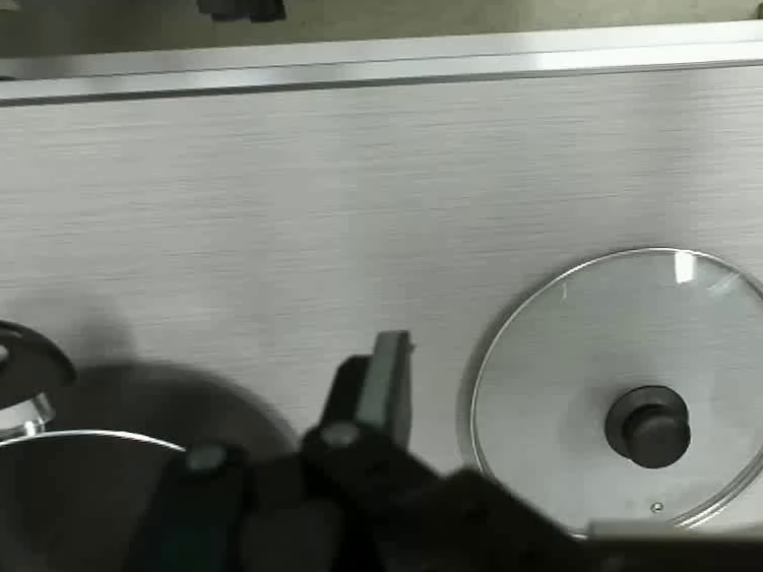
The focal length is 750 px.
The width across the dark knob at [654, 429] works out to 5.7 centimetres.
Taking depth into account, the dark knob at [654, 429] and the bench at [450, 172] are 22.0 centimetres apart.
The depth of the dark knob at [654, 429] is 50.4 centimetres.
